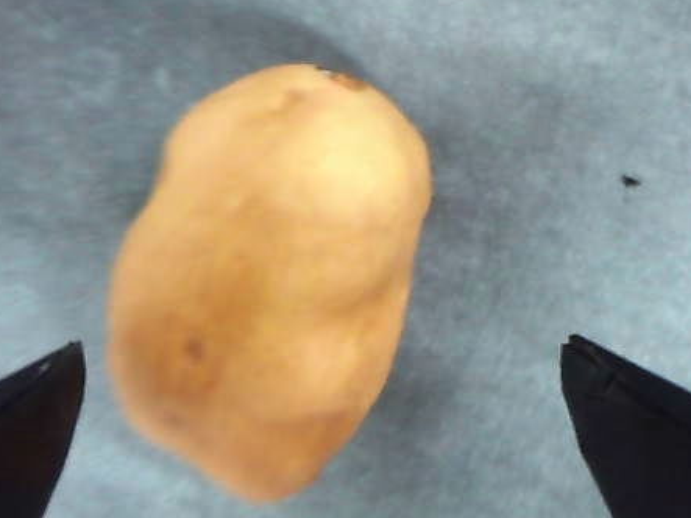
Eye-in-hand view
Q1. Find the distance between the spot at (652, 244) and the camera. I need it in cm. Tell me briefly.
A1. Approximately 16.7 cm.

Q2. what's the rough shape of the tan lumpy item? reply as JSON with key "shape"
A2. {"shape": "irregular oval"}

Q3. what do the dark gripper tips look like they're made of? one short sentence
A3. They look like black plastic or rubber.

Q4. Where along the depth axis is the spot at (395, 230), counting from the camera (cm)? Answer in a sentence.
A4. It's roughly 13.8 cm from the lens.

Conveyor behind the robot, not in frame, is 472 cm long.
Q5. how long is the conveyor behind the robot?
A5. 472 cm

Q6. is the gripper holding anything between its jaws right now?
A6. No, nothing gripped

